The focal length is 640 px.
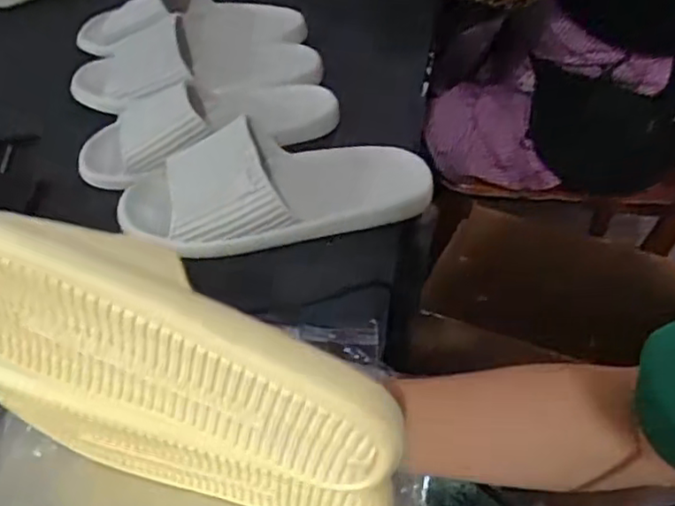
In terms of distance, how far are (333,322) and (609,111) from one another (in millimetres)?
858

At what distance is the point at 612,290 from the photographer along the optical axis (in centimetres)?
118.0

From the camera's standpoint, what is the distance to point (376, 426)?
0.908 ft

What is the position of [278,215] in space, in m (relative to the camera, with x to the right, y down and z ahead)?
(-0.052, -0.032, 0.545)

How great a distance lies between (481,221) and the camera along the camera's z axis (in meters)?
1.23

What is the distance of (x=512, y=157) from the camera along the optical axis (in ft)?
3.69

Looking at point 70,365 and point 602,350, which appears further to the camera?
point 602,350

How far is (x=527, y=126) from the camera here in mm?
1121

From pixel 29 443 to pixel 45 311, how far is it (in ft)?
0.57

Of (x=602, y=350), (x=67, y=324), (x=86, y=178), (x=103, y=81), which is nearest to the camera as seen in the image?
(x=67, y=324)

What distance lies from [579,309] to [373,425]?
994 millimetres

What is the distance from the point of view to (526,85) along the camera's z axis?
115.1 cm

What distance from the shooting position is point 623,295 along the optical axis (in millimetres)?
1177

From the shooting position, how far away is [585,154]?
1153 millimetres

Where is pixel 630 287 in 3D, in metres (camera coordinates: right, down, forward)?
(0.499, 0.062, 1.177)

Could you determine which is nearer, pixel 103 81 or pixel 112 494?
pixel 112 494

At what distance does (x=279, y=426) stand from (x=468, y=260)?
3.370ft

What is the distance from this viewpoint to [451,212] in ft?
3.93

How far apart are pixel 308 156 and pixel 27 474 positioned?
35.5 centimetres

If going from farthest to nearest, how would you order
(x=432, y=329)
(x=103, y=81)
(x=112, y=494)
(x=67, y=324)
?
(x=432, y=329) > (x=103, y=81) > (x=112, y=494) > (x=67, y=324)

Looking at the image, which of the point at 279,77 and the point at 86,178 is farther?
the point at 279,77

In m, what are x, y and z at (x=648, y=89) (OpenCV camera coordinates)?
(0.500, -0.265, 1.126)

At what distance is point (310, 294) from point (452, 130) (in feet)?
2.34
